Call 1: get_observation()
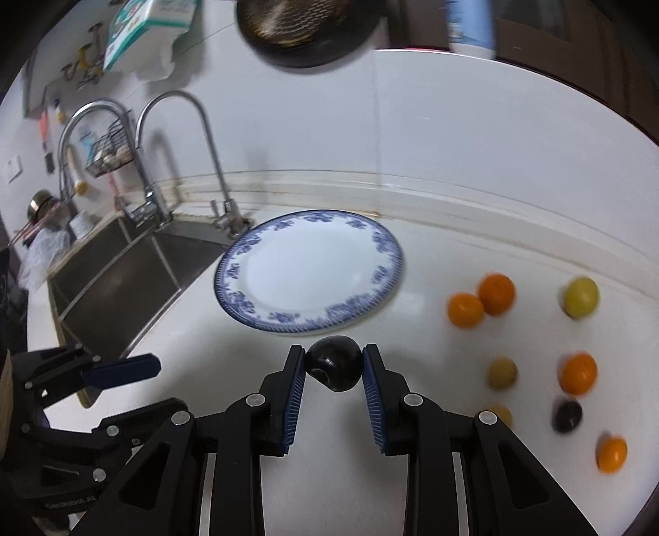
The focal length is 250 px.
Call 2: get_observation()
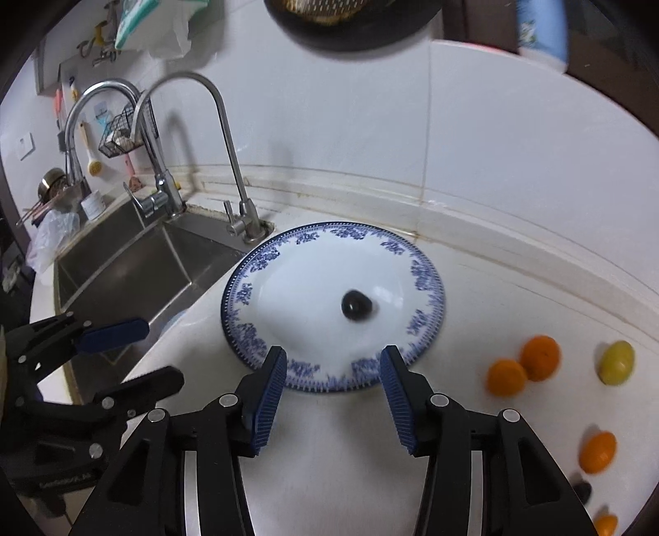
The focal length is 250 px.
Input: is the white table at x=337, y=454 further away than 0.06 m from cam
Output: yes
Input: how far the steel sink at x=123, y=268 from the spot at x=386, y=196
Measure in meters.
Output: around 0.545 m
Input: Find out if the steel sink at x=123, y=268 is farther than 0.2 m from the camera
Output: yes
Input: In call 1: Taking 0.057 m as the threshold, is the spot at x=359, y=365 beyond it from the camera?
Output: yes
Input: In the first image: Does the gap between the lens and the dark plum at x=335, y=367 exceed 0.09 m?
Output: yes
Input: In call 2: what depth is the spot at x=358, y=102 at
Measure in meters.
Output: around 0.243 m
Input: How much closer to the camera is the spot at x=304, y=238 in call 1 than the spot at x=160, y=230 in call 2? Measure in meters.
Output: 0.136 m
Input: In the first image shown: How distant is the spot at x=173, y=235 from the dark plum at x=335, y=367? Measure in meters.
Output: around 0.497 m
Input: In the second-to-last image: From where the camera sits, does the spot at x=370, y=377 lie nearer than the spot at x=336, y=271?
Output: yes
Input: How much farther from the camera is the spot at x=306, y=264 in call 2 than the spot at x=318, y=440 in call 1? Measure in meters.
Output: 0.127 m
